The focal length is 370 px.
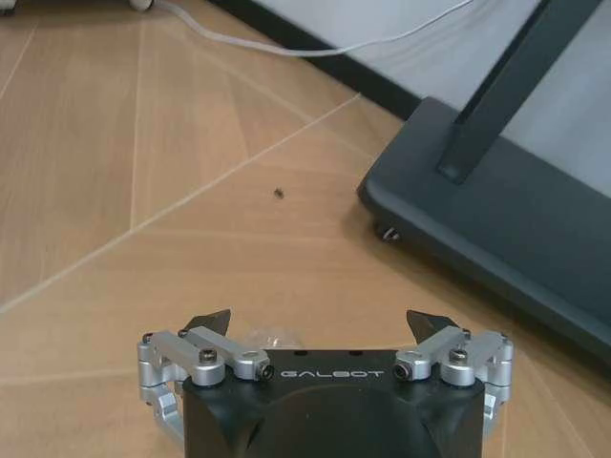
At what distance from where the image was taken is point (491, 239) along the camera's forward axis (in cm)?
41.8

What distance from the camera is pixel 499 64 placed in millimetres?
560

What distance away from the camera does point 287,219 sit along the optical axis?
451mm

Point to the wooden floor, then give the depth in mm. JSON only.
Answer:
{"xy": [190, 161], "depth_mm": 463}

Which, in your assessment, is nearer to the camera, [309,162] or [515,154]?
[309,162]

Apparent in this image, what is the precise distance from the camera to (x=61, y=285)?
11.77 inches

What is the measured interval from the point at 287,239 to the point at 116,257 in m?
0.177

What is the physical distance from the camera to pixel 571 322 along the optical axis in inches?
14.68

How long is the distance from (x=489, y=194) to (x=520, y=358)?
20.8 cm

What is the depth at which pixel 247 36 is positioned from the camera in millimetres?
815

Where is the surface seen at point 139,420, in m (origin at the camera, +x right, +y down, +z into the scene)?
(-0.110, 0.131, 0.256)

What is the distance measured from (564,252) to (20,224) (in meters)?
0.591

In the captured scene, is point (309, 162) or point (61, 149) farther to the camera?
point (309, 162)

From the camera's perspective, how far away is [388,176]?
43.0 centimetres

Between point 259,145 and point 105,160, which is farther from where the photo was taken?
point 259,145

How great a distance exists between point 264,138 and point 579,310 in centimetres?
44.3

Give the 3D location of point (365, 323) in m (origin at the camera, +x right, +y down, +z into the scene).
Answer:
(0.067, 0.095, 0.382)

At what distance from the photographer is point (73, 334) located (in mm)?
278
